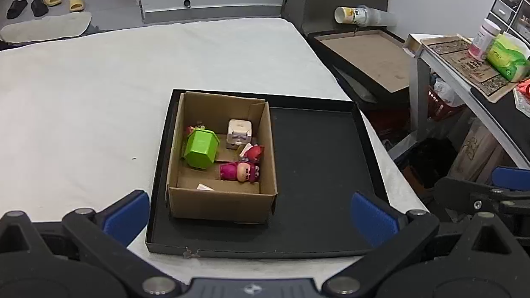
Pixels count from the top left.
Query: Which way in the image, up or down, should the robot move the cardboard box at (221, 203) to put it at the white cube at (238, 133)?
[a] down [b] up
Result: b
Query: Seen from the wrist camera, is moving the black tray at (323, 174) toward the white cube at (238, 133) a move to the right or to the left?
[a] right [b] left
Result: b
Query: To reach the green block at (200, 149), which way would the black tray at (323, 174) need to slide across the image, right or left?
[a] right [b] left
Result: b
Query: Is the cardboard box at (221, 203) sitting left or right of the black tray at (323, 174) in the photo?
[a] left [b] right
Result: a
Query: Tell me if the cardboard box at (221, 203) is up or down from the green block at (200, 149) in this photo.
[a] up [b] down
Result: b
